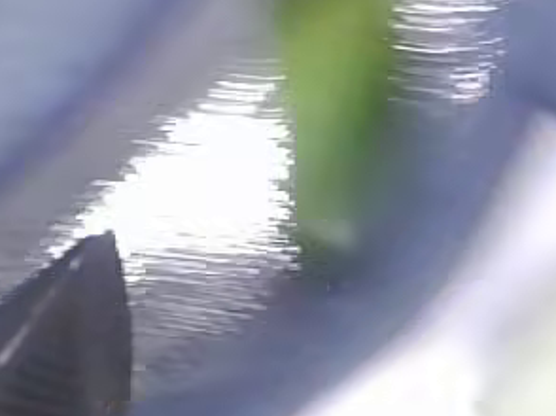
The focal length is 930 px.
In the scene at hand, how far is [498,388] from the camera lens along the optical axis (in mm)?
309

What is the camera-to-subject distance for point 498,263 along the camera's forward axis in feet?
1.01

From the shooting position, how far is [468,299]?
0.31 m

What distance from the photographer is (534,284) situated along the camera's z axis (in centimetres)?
30.6
